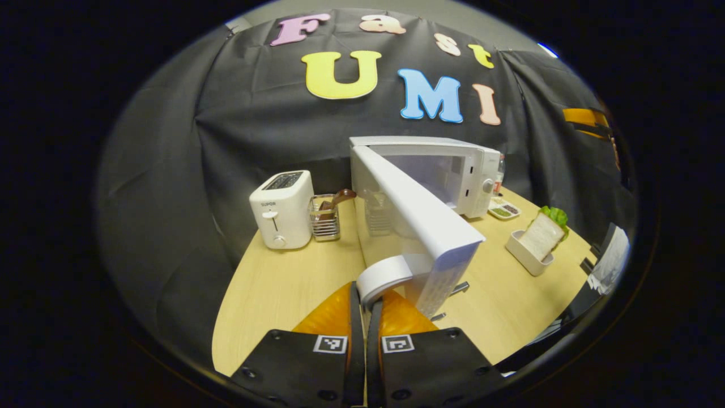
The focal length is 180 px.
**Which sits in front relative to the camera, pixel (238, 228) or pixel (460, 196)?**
pixel (460, 196)

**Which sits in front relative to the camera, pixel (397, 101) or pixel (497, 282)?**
pixel (497, 282)

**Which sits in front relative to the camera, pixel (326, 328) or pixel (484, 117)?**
pixel (326, 328)

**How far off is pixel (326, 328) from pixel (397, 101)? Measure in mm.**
868 mm

